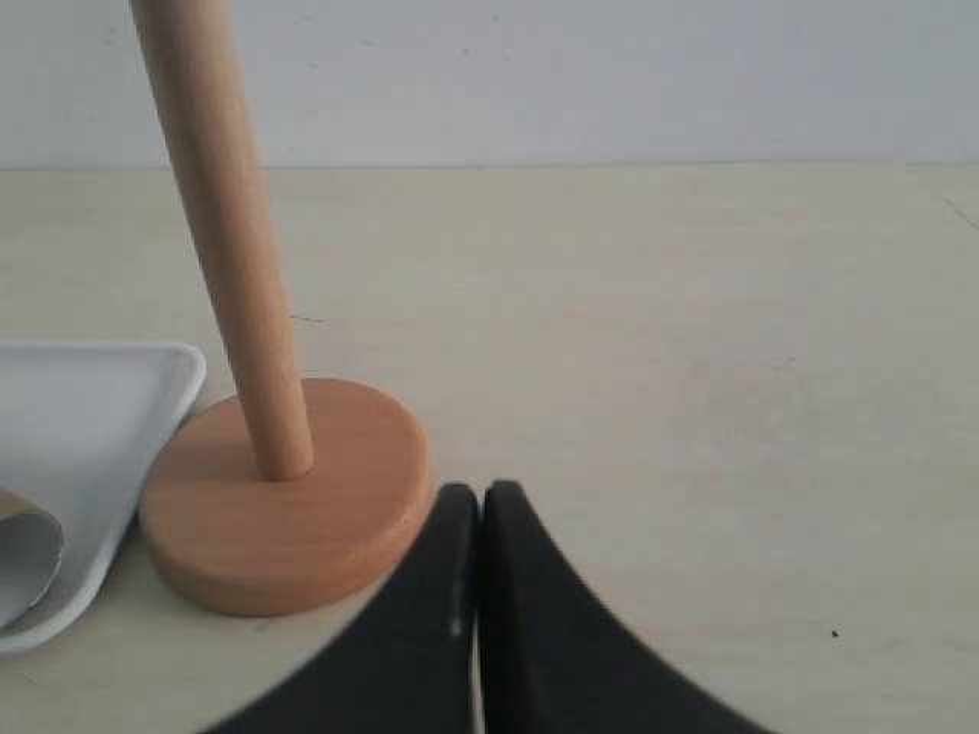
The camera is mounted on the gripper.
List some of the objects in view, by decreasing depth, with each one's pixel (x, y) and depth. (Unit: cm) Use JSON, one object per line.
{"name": "white tray", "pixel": [83, 425], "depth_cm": 38.7}
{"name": "brown wooden paper towel holder", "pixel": [289, 493], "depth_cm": 31.9}

